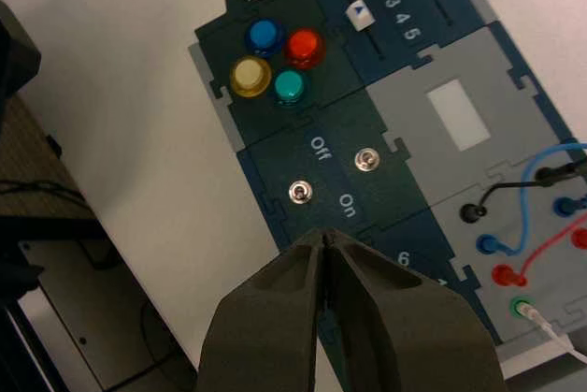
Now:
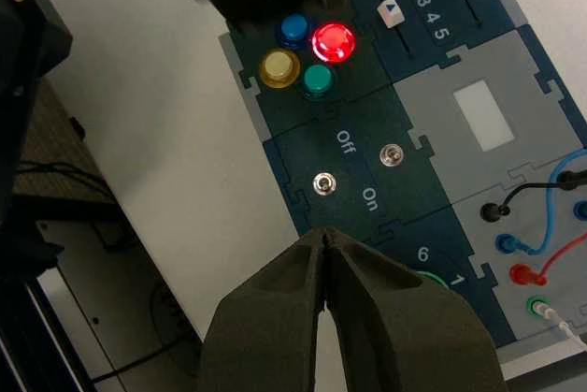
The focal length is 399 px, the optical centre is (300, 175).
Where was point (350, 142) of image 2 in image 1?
[325, 148]
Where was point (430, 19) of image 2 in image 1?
[400, 19]
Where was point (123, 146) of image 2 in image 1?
[101, 162]
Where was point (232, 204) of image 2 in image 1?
[212, 216]
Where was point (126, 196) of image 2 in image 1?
[106, 214]
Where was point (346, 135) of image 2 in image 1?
[320, 141]
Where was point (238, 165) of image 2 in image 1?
[218, 175]
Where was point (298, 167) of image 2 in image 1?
[273, 176]
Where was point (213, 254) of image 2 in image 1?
[196, 268]
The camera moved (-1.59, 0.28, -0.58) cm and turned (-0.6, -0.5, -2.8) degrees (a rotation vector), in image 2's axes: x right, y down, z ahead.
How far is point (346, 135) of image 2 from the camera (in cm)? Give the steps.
Same point in image 1: (320, 141)
Lens distortion: small
With the camera's turn undone = (320, 141) rotated by (0.6, 0.5, 2.8) degrees = (325, 138)
Parallax in x = 325 - 346 = -21 px
Pixels from centre = 325 - 300 = 25 px
Depth = (focal length * move right - pixels from centre * move ahead) / parallax = (399 * (-1.59) - 25 * (-0.58)) / (-21) = (-634.41 - (-14.5)) / (-21) = -619.91 / (-21) = 29.5 cm
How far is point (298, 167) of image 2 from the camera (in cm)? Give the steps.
Same point in image 1: (273, 176)
Lens distortion: small
With the camera's turn undone = (273, 176) rotated by (0.6, 0.5, 2.8) degrees = (277, 171)
Parallax in x = 277 - 298 = -21 px
Pixels from centre = 277 - 300 = -23 px
Depth = (focal length * move right - pixels from centre * move ahead) / parallax = (399 * (-1.59) - (-23) * (-0.58)) / (-21) = (-634.41 - 13.34) / (-21) = -647.75 / (-21) = 30.8 cm
